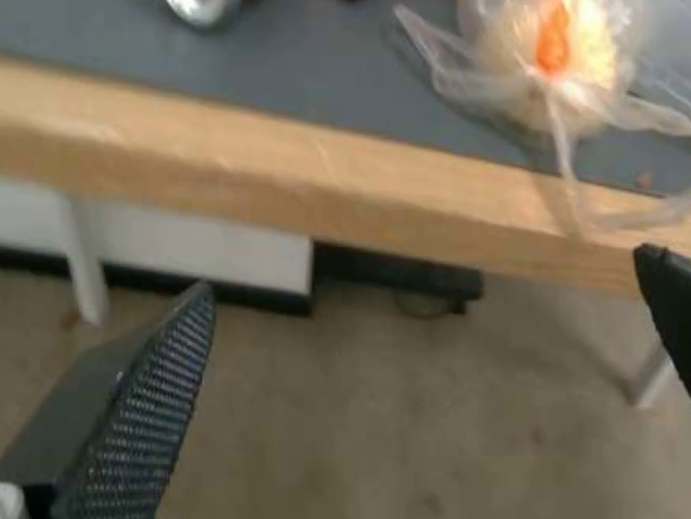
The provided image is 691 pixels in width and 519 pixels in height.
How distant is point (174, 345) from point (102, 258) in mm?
1085

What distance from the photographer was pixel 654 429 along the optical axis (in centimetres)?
108.2

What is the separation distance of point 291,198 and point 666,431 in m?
1.196

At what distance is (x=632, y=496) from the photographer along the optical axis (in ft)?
3.212

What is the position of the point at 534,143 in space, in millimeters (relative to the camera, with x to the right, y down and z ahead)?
(91, -41, 235)

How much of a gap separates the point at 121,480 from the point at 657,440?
1249mm

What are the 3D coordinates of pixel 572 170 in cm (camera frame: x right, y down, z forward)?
(10.6, -3.1, 22.8)

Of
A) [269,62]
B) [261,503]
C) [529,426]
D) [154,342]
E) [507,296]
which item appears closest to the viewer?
[154,342]

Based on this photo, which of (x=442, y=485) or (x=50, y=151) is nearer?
(x=50, y=151)

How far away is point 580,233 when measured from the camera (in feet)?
0.663

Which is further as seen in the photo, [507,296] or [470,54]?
[507,296]

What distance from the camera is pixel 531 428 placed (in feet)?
3.421

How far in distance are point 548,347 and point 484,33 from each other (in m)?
1.062

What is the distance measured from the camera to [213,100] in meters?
0.218

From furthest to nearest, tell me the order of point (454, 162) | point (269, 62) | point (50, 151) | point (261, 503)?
1. point (261, 503)
2. point (269, 62)
3. point (454, 162)
4. point (50, 151)

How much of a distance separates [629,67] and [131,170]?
9.02 inches

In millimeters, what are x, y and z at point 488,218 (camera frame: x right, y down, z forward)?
(57, -12, 198)

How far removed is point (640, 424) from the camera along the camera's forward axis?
42.91 inches

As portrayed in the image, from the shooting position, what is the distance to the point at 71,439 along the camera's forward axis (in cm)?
7.5

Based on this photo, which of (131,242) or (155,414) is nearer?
(155,414)

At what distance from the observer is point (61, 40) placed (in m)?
0.229

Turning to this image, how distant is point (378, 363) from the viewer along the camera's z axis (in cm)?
108.7

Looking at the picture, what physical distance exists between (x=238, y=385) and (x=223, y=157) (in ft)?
2.802
